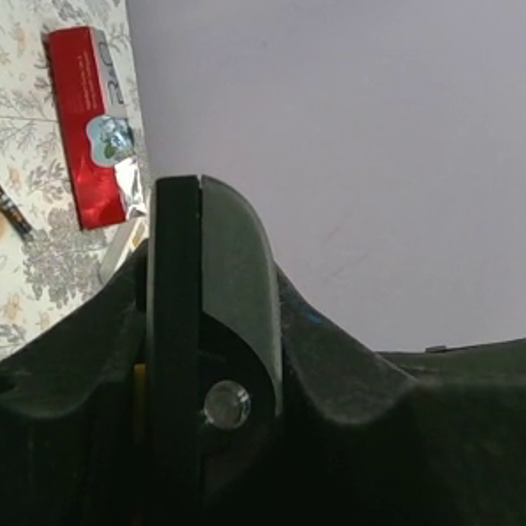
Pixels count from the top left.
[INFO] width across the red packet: 6cm.
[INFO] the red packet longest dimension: 18cm.
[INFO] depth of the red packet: 63cm.
